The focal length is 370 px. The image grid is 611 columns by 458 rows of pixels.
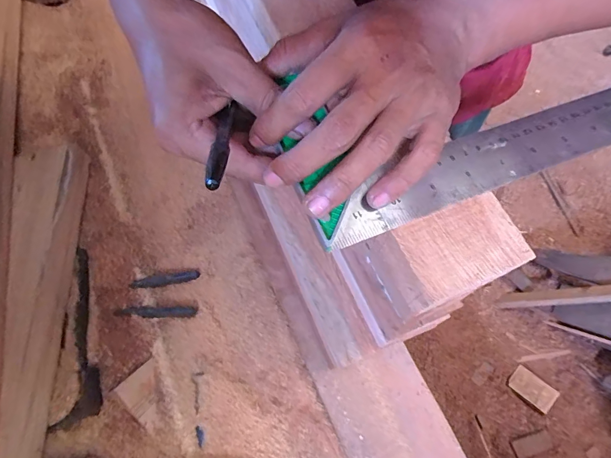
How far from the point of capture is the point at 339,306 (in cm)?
38.8

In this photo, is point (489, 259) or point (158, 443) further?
point (158, 443)

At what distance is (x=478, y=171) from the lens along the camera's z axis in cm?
22.6

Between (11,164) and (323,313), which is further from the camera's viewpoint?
(11,164)

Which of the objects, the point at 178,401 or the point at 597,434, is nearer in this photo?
the point at 178,401

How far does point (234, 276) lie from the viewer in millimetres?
538

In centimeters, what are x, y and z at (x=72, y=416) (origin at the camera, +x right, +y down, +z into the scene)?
(-28.5, 22.9, 45.0)

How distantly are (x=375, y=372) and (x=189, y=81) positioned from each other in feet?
1.295

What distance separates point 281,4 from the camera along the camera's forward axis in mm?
285

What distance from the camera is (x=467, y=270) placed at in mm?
198

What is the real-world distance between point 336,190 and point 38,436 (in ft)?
1.624

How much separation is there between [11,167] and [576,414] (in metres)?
1.547

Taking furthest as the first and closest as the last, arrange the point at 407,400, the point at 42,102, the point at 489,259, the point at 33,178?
the point at 42,102, the point at 33,178, the point at 407,400, the point at 489,259

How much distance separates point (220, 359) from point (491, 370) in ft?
3.292

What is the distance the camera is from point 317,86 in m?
0.191

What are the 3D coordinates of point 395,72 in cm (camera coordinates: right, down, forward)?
(4.7, -8.3, 19.6)

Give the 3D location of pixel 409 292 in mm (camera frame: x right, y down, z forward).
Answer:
(59, 36, 212)

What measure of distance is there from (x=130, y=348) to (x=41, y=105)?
0.490 m

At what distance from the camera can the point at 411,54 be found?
8.05 inches

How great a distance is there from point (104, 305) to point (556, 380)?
4.322ft

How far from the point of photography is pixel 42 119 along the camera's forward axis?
65.6 cm

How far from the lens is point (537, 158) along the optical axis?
0.764 ft

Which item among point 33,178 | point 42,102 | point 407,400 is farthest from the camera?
point 42,102
